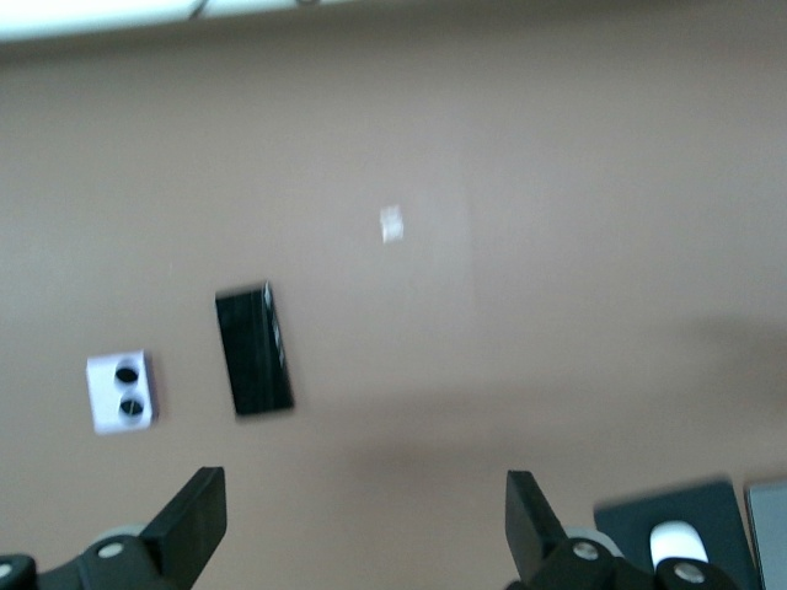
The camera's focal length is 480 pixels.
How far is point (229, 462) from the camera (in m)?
0.587
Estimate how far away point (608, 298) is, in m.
0.553
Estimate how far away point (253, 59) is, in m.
0.576
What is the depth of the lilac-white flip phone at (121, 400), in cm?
61.9
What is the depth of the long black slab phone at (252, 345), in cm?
57.9
